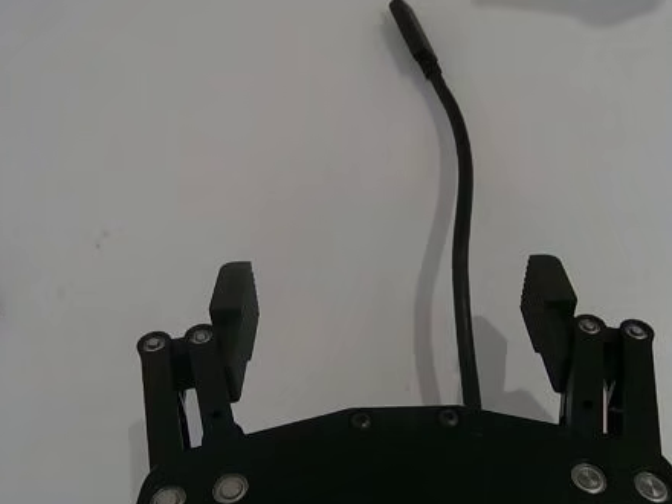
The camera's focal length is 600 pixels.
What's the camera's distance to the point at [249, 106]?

Estimated at 24.5 cm.

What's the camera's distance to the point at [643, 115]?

Estimated at 22.7 cm.

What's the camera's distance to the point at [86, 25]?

Estimated at 27.7 cm.

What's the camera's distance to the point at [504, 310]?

Estimated at 19.3 cm.

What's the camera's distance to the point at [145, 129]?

Estimated at 24.3 cm.

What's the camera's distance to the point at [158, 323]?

Estimated at 19.8 cm.

